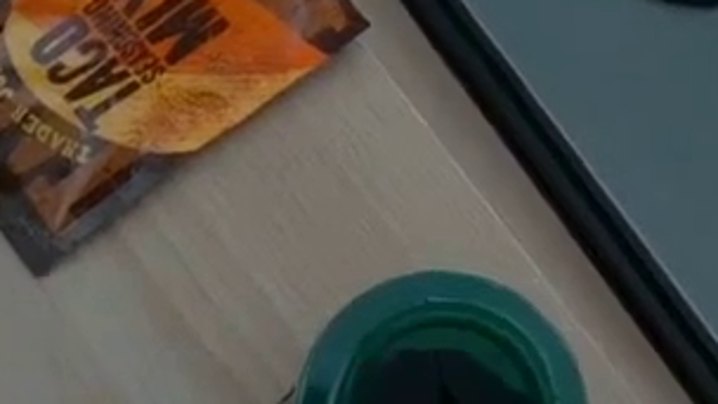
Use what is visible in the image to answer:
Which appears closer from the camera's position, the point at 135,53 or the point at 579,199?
the point at 135,53

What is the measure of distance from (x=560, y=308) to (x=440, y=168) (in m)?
0.06

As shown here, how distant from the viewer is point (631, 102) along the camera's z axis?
4.313 feet

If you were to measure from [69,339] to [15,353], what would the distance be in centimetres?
1.5

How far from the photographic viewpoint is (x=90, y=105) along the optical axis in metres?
0.22

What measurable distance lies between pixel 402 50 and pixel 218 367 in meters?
0.24

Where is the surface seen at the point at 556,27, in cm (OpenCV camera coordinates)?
(33.8, -29.8, 134.5)

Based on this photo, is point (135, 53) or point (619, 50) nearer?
point (135, 53)

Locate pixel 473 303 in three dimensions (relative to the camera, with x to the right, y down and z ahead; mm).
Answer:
(18, 16, 123)

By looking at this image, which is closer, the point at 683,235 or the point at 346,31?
the point at 346,31

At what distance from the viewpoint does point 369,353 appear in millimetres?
123

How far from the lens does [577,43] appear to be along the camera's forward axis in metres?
1.34

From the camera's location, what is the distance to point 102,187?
22.1cm

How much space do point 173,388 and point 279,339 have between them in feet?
0.11

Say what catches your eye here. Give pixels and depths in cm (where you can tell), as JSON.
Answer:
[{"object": "green lid", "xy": [482, 339]}, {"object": "brown-orange packet", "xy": [128, 60], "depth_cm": 23.0}]

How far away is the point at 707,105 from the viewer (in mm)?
1326

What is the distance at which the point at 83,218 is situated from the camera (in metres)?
0.22

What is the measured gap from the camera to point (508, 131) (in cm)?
39.7
